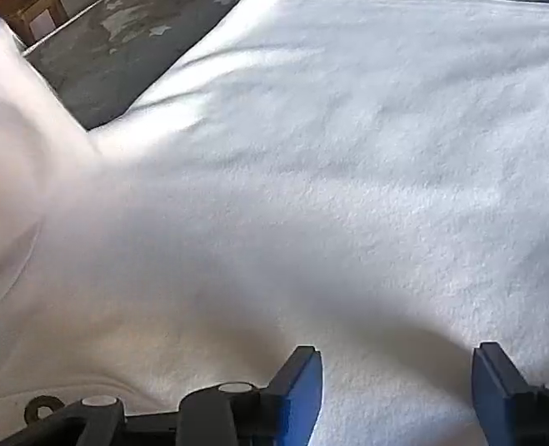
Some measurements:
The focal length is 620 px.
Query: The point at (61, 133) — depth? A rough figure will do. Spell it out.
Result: Eleven inches
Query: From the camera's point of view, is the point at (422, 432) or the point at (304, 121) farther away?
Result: The point at (304, 121)
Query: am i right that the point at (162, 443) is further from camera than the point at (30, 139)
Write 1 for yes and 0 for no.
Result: 0
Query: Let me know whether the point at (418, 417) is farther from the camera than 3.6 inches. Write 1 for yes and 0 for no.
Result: 1
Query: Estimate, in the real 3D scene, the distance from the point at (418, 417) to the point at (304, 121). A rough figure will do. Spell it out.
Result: Six inches
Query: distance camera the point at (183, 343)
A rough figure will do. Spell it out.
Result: Eight inches
